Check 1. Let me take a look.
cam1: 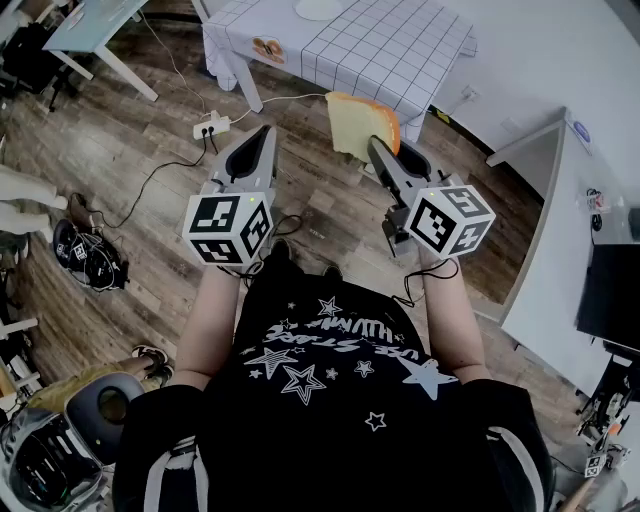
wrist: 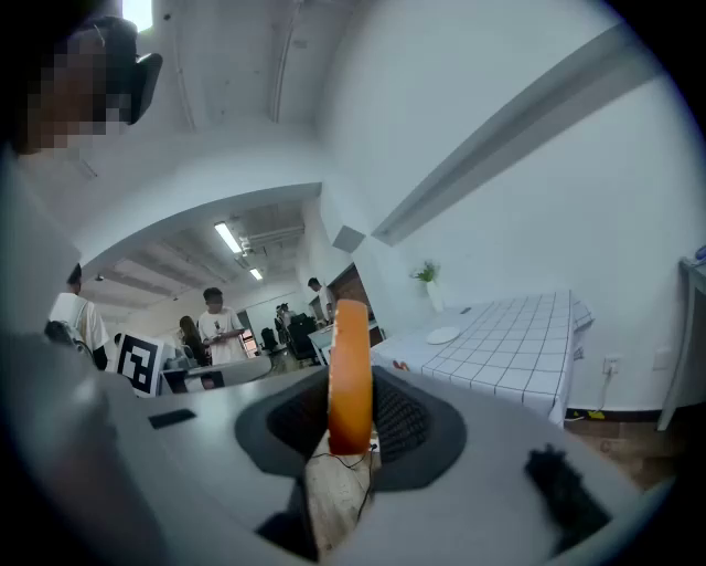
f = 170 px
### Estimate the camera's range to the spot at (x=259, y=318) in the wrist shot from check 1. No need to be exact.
5.1 metres

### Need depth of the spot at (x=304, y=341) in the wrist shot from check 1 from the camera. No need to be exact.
2.9 metres

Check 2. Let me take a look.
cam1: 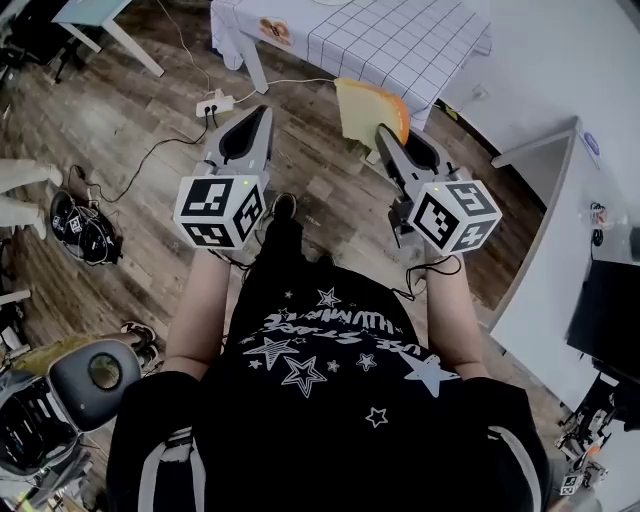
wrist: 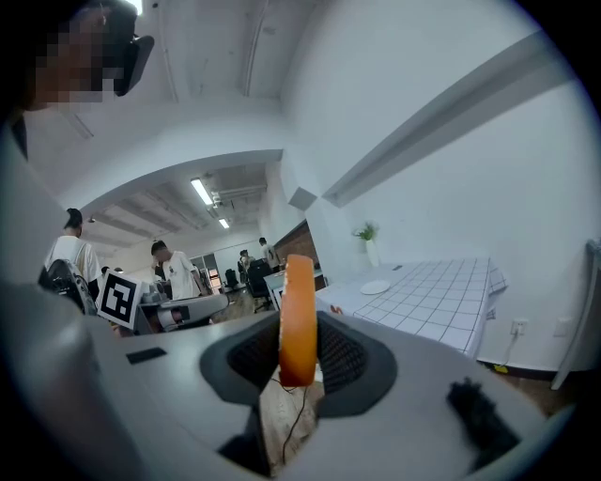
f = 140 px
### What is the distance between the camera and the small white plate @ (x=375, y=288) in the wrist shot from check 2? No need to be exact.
0.6 metres

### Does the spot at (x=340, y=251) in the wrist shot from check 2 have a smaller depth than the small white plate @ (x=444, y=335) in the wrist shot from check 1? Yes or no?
no

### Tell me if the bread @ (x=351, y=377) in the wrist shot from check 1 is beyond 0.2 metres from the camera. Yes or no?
no

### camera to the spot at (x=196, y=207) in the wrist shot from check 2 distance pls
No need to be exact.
3.7 metres

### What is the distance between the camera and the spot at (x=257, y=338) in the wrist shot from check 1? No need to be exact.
5.0 metres

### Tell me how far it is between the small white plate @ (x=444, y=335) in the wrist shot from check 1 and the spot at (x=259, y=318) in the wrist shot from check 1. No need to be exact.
5.8 metres

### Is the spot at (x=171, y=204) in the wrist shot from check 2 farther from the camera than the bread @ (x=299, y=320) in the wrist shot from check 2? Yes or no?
yes

